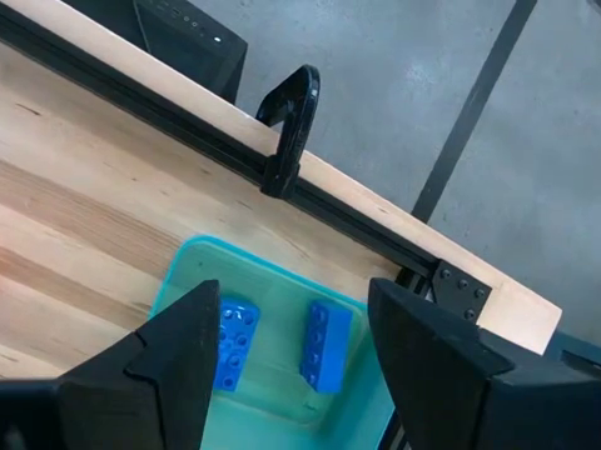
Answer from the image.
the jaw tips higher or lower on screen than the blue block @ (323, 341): higher
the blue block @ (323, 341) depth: 12.3 inches
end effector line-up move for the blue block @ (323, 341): right 1.5 inches; down 5.4 inches
